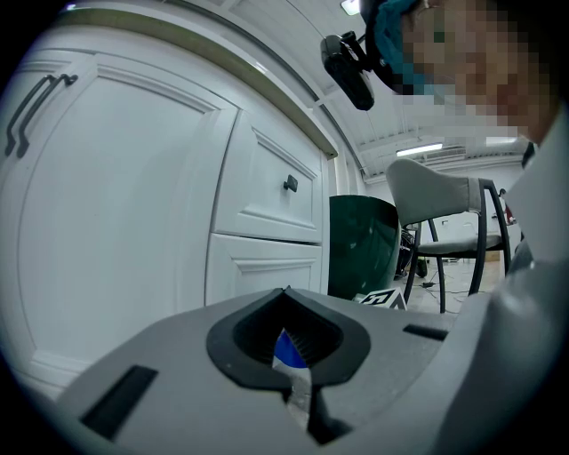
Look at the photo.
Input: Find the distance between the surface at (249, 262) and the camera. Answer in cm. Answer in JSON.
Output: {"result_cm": 19.6}
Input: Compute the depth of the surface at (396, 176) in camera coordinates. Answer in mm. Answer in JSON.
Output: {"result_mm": 484}
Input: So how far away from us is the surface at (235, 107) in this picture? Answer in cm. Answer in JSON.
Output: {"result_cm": 18.6}
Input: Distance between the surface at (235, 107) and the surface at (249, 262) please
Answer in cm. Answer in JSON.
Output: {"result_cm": 27.3}
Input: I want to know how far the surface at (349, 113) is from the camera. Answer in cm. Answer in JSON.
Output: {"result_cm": 201.3}
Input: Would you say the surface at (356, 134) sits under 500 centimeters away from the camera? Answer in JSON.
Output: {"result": true}
